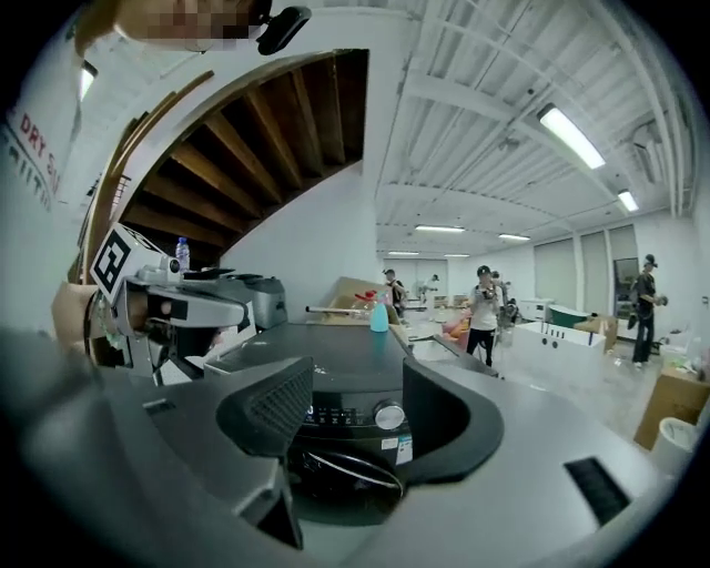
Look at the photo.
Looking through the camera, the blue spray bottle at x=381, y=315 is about 74.3 centimetres away.
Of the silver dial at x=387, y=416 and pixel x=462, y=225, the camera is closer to the silver dial at x=387, y=416.
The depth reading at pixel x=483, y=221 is 339.0 centimetres.
